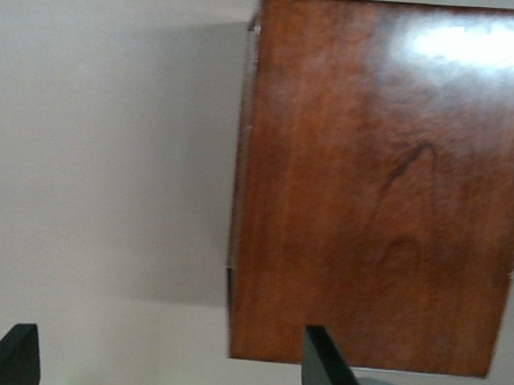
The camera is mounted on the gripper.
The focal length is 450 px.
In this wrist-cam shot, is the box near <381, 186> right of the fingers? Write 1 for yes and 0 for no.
1
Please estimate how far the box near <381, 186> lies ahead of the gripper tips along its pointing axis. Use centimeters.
24.2 cm
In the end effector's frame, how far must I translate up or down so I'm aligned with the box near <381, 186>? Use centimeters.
3.5 cm up
